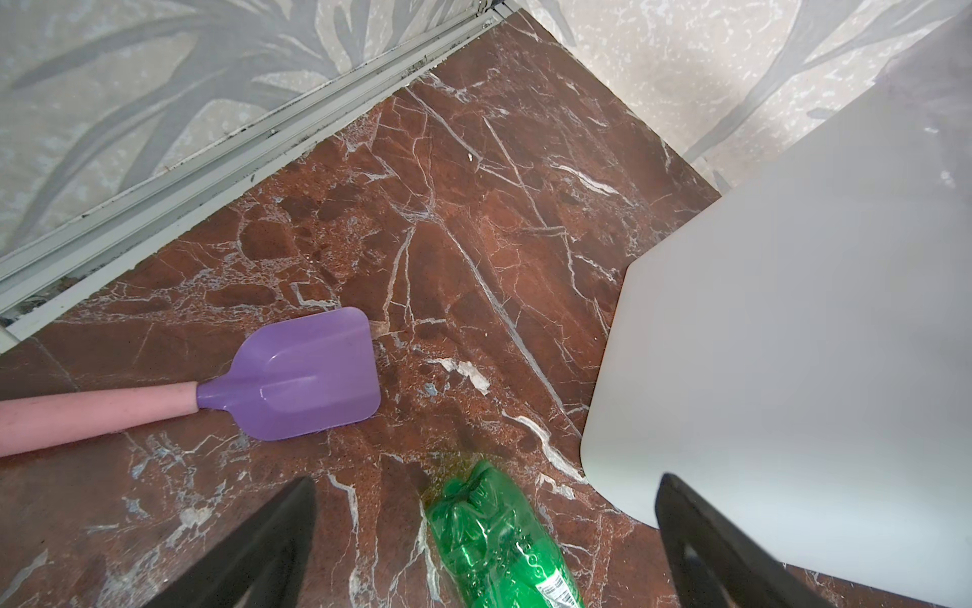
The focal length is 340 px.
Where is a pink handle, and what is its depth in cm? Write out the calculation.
Position in the image: (123, 406)
Endpoints: (94, 391), (100, 434)
Span in the image = sqrt((100 - 94)**2 + (434 - 391)**2) = 43 px
Actual span ~ 2.1 cm
Distance from the camera = focal length * actual span / span in the image = 340 * 2.1 / 43 = 16.6 cm
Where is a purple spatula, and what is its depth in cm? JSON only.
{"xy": [298, 385], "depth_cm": 22.4}
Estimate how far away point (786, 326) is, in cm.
17.7
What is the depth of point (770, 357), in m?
0.177
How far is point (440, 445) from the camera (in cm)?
25.0
